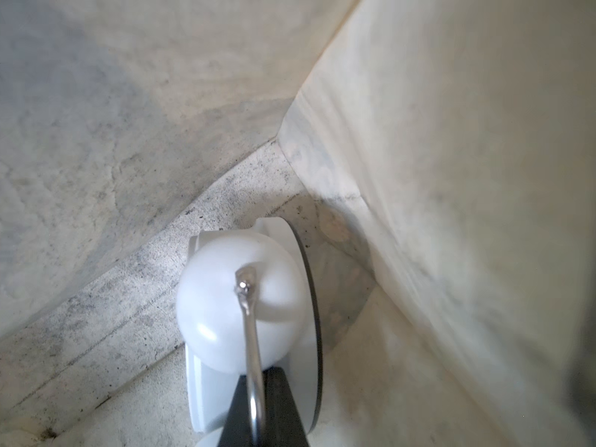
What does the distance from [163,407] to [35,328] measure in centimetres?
12.9

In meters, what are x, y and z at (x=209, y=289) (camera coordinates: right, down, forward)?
(-0.030, 0.021, 0.082)

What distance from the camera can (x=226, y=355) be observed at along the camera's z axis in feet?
0.26

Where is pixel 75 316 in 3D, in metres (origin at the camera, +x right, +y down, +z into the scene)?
(-0.197, 0.077, 0.194)

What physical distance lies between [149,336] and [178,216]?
106 millimetres

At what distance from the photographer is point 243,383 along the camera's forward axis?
8.0 cm

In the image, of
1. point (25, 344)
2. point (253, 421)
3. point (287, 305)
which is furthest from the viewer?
point (25, 344)

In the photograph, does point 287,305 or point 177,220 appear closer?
point 287,305

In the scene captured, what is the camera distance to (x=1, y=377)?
0.553ft

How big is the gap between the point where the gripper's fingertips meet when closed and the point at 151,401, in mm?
184

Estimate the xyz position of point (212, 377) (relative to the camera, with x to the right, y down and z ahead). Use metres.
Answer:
(-0.034, 0.056, 0.092)

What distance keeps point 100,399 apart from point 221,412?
0.20 meters

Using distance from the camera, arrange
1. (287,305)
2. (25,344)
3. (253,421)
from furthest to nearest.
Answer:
(25,344) → (287,305) → (253,421)

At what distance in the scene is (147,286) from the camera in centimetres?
20.2

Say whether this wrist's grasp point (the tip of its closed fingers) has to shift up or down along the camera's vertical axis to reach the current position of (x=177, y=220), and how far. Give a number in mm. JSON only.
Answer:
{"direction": "up", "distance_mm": 57}

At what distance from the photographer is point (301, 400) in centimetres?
10.2

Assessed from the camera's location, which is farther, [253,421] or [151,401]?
[151,401]

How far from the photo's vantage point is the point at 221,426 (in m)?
0.09

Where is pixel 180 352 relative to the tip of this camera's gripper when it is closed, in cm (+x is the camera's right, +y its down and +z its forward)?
(-9.4, 5.4, 11.8)

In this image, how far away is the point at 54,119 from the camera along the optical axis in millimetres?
60

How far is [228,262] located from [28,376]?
0.25 meters

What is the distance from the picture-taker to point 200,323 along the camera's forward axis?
7.9cm

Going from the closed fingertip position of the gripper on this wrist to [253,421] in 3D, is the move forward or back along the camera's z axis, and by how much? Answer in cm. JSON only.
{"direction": "back", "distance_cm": 3.0}

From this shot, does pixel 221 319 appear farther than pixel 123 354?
No

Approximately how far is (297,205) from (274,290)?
0.14 m

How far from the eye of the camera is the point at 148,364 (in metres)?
0.20
